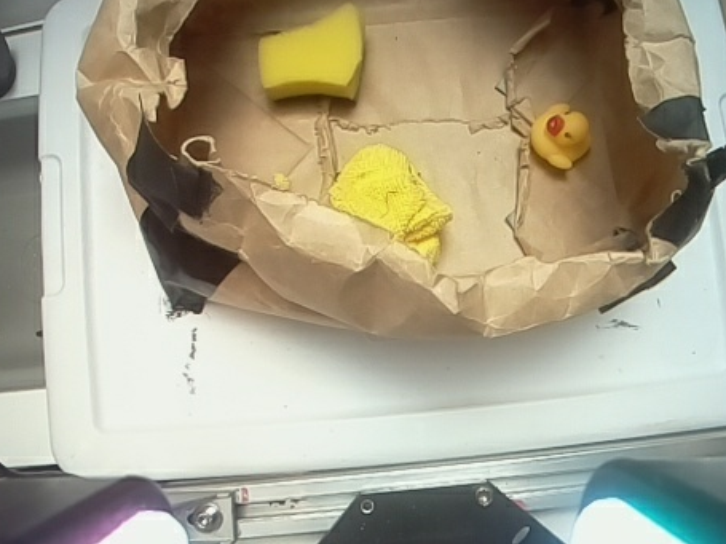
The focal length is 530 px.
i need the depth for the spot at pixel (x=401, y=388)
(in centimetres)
Depth: 27 cm.
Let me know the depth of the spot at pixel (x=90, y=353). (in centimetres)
About 27 cm from the camera.
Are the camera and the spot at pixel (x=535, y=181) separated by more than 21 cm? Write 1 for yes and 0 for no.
1
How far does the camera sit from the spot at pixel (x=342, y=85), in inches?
I'd say 11 in.
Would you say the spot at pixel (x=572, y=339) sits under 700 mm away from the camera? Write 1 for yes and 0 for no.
1
